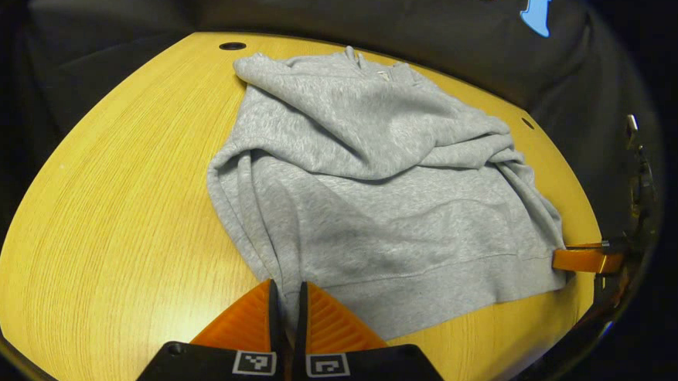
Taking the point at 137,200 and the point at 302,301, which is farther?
the point at 137,200

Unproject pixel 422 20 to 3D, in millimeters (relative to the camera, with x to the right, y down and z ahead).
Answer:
(211, -419, 406)

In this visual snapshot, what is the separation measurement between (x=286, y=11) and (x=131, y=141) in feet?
1.415

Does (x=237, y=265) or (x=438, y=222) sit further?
(x=438, y=222)

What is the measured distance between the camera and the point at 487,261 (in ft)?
0.611

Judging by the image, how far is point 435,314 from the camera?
150 mm

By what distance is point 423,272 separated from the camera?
0.168 meters

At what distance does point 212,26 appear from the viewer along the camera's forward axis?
37.8 centimetres

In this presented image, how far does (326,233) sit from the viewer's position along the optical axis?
163 mm

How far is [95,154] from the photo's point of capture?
0.497ft

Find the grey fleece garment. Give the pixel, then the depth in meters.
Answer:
(370, 188), 0.207 meters

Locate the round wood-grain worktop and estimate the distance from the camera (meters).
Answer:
(124, 212), 0.136 meters

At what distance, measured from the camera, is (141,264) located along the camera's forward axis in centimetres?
12.1

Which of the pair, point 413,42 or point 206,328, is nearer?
point 206,328

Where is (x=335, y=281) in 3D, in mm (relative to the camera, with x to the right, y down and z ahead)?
(0, 66, 149)

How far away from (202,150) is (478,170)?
0.308m

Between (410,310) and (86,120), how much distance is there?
1.300 ft

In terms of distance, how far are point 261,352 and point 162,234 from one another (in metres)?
0.127

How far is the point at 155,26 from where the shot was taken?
0.300 meters
